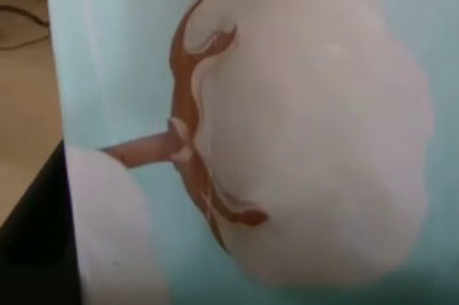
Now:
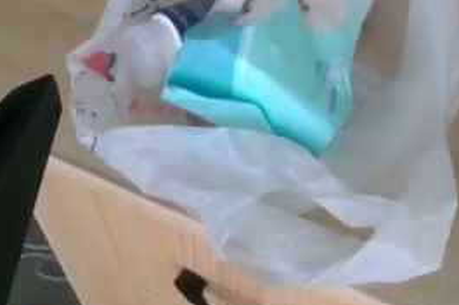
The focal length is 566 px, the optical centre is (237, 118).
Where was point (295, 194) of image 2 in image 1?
out of view
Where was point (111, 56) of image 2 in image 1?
out of view
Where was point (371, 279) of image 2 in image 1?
out of view
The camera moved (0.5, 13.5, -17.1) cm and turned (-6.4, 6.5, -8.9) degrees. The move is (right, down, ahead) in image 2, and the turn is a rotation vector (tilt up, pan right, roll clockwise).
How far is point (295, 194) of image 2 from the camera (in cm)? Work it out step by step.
Match in image 1: out of view, so can't triangulate
Estimated depth ~ 26.0 cm
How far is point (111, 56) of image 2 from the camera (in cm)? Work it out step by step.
Match in image 1: out of view, so can't triangulate
Estimated depth ~ 36.5 cm
